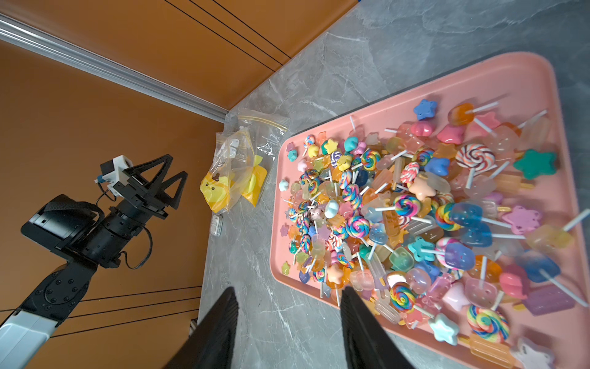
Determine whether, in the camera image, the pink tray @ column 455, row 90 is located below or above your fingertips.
Above.
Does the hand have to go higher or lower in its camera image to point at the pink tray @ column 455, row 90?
Up.
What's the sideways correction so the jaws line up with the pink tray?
Right: 0.187 m.
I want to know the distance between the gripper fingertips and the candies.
0.175 m.
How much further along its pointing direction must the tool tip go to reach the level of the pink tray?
0.190 m.
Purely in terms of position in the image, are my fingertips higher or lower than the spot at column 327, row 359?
Higher.
